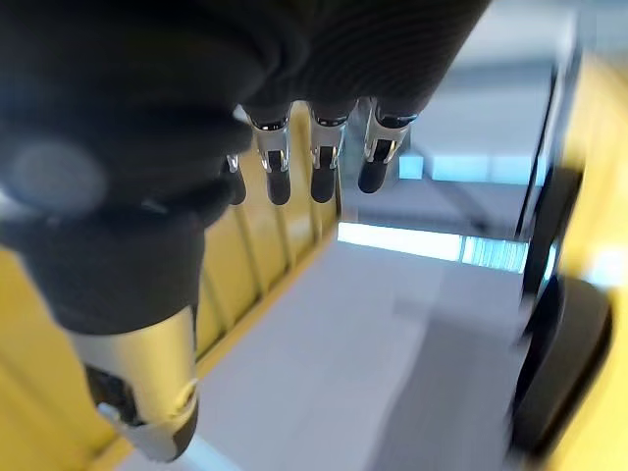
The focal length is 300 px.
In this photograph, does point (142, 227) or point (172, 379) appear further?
point (172, 379)

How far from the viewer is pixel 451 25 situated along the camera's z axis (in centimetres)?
6.1

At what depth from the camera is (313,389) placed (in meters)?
1.030

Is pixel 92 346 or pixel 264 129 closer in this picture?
pixel 92 346

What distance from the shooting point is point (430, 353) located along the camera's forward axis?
1.073 m

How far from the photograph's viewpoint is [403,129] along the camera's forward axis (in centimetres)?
15.2

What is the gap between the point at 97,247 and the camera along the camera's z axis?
0.061 meters

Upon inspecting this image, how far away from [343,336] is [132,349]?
1.197 m

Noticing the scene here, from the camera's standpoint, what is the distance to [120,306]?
0.071m

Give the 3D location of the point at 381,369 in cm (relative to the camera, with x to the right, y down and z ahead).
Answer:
(26.7, 44.5, 105.2)

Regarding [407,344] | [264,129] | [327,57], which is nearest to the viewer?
[327,57]

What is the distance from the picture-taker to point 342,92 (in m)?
0.069

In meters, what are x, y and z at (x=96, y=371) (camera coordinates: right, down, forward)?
(-0.059, 0.036, 0.084)

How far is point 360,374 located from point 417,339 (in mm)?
269

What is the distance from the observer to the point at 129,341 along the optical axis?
0.255ft

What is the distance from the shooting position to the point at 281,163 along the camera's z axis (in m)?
0.162

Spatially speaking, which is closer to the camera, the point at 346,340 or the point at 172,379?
the point at 172,379

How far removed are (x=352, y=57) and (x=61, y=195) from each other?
61 millimetres

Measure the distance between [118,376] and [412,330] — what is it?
122.9cm

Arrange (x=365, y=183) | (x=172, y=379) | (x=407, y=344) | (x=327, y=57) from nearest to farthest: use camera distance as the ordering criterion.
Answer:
(x=327, y=57)
(x=172, y=379)
(x=365, y=183)
(x=407, y=344)

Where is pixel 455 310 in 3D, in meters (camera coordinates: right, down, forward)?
(0.618, 0.274, 1.226)

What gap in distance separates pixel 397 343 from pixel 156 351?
3.864 feet

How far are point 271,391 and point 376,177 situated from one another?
3.429 ft
